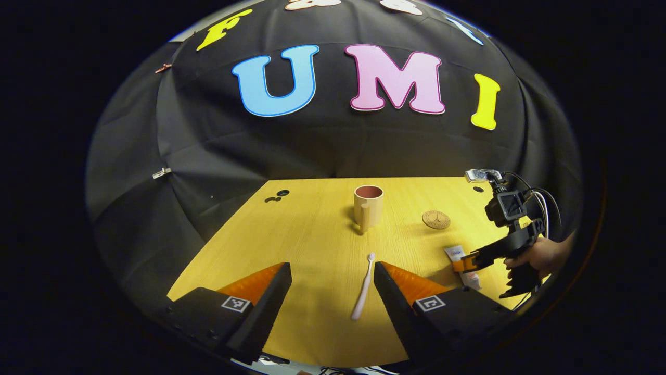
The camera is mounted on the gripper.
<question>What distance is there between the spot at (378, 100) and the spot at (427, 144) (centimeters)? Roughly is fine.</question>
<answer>It comes to 28 cm.</answer>
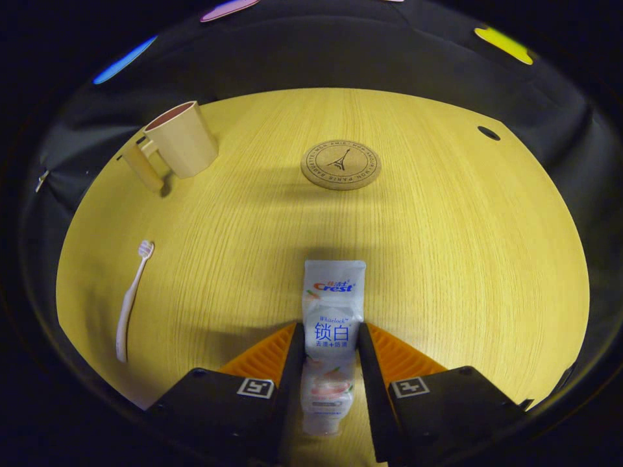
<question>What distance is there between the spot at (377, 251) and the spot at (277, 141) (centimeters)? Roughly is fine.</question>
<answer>It comes to 21 cm.</answer>
